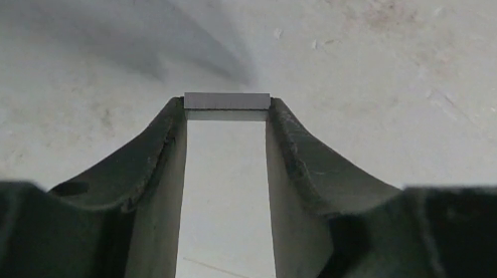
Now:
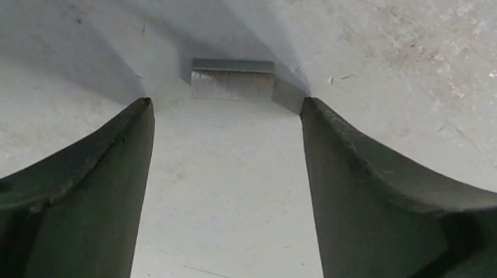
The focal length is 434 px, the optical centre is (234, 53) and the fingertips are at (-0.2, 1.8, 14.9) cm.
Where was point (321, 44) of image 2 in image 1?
[302, 7]
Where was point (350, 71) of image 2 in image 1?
[333, 35]
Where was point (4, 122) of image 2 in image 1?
[7, 96]
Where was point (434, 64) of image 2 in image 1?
[415, 26]
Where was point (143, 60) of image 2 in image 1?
[135, 28]
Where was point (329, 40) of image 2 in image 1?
[310, 3]
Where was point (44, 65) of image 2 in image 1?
[44, 34]
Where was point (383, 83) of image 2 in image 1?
[367, 48]
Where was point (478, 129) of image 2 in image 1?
[467, 98]
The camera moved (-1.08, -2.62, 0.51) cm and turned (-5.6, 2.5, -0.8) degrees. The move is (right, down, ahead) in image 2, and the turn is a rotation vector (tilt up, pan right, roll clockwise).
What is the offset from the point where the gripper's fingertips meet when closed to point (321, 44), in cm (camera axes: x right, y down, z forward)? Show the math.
Same point in image 1: (302, 7)
Lens distortion: small
Without the rotation = (302, 7) rotated by (5.6, -2.5, 0.8) degrees = (285, -35)
Parallax in y = -35 - 44 = -79 px
Pixels from centre = -35 - 53 = -88 px
Depth = (focal length * move down - pixels from centre * move ahead) / parallax = (434 * (-2.62) - (-88) * 0.51) / (-79) = (-1137.08 - (-44.88)) / (-79) = -1092.2 / (-79) = 13.8 cm
Right of the camera = (x - centre x) * depth / focal length = (321 - 234) * 13.8 / 434 = 2.8 cm
Down from the camera = (y - centre y) * depth / focal length = (44 - 53) * 13.8 / 434 = -0.3 cm
Offset = (right, down, depth) - fingertips = (2.8, -0.3, 13.8) - (-0.2, 1.8, 14.9) = (3.0, -2.1, -1.1) cm
Would the fingertips close on that exact spot? no
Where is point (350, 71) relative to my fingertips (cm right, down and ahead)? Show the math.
Same point in image 1: (333, 35)
Lens distortion: small
Without the rotation = (333, 35) rotated by (5.6, -2.5, 0.8) degrees = (315, -6)
Parallax in y = -6 - 71 = -77 px
Pixels from centre = -6 - 53 = -59 px
Depth = (focal length * move down - pixels from centre * move ahead) / parallax = (434 * (-2.62) - (-59) * 0.51) / (-77) = (-1137.08 - (-30.09)) / (-77) = -1106.99 / (-77) = 14.4 cm
Right of the camera = (x - centre x) * depth / focal length = (350 - 234) * 14.4 / 434 = 3.8 cm
Down from the camera = (y - centre y) * depth / focal length = (71 - 53) * 14.4 / 434 = 0.6 cm
Offset = (right, down, depth) - fingertips = (3.8, 0.6, 14.4) - (-0.2, 1.8, 14.9) = (4.0, -1.2, -0.5) cm
Would the fingertips close on that exact spot? maybe
